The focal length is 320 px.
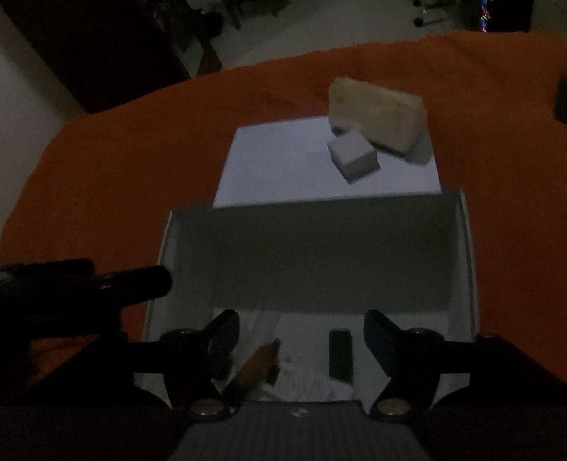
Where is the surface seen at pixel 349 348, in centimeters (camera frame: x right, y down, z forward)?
(8.2, 15.0, 37.8)

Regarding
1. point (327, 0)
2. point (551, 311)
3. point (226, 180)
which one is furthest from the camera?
point (327, 0)

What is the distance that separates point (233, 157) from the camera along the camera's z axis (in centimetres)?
57.1

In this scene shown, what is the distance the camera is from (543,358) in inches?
11.08

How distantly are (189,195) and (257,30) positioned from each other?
1904mm

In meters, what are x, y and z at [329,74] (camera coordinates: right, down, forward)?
(0.101, -0.364, 0.669)

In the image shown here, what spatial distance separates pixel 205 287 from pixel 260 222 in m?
0.139

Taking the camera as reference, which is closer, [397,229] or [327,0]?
[397,229]

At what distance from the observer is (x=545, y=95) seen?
0.453 m

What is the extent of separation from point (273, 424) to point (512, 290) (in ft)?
1.397

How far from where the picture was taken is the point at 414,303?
1.238 feet

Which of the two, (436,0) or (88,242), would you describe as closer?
(88,242)

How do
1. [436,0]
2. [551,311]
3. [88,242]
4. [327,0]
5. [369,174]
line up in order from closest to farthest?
[551,311]
[369,174]
[88,242]
[436,0]
[327,0]

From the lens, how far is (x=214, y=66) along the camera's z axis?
167.7 centimetres

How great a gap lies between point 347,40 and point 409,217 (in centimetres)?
159.0

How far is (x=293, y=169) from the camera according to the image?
20.18 inches

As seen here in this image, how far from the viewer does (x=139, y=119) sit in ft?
2.814

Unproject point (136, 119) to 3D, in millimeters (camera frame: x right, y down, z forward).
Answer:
(-458, -346, 867)

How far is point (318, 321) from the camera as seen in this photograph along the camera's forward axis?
0.410 metres

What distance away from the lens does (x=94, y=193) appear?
2.451 feet

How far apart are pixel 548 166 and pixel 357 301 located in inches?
16.11

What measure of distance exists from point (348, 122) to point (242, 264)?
0.280 meters

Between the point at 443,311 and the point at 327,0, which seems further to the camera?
the point at 327,0
